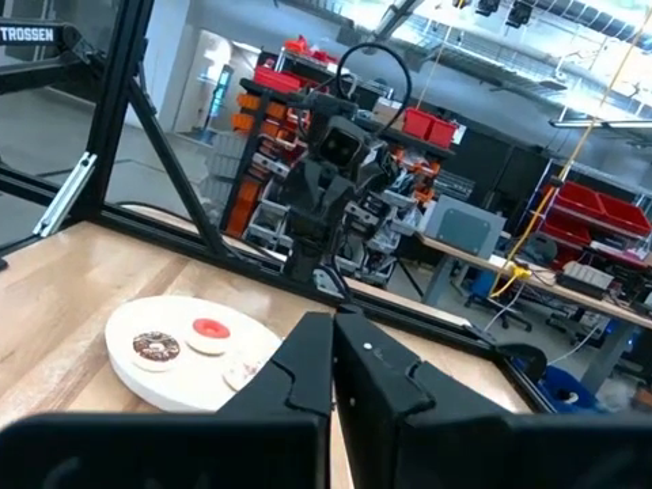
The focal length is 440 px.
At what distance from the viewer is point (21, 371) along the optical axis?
0.324 m

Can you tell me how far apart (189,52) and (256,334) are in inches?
176.17

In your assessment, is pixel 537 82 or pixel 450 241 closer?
pixel 450 241

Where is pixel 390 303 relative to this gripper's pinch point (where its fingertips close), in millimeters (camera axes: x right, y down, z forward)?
(112, 87, 691)

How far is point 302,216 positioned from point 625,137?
5080 millimetres

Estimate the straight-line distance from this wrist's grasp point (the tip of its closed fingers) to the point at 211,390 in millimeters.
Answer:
319

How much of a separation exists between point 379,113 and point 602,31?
2797 mm

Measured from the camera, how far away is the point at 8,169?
2.250 feet

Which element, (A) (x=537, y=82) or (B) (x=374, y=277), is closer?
(B) (x=374, y=277)

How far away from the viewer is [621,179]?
15.473 ft

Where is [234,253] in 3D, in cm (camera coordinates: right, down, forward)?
(-15.2, 1.4, 71.3)

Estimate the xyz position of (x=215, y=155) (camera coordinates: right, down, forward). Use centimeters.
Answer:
(-66.1, -52.8, 256.6)

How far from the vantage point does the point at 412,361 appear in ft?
0.241

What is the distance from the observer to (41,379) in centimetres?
32.5

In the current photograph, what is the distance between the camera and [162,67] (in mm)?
4248

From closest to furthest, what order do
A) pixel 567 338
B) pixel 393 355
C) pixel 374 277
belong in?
1. pixel 393 355
2. pixel 374 277
3. pixel 567 338

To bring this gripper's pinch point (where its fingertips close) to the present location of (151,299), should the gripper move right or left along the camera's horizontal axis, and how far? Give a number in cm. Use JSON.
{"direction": "left", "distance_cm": 20.1}

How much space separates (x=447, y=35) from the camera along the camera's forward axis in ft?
13.953

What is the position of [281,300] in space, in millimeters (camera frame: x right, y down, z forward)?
(-69, 86, 670)

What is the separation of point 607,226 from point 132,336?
4.046 metres

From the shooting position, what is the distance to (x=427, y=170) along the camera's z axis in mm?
2202

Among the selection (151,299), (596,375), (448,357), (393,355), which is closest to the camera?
(393,355)

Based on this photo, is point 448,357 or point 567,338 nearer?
point 448,357

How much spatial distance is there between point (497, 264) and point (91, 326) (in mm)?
2129

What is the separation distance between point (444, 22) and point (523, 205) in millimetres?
1860

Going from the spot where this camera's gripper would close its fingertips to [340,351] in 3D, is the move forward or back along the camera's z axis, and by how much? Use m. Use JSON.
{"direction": "back", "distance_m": 0.025}

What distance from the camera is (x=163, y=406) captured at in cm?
34.4
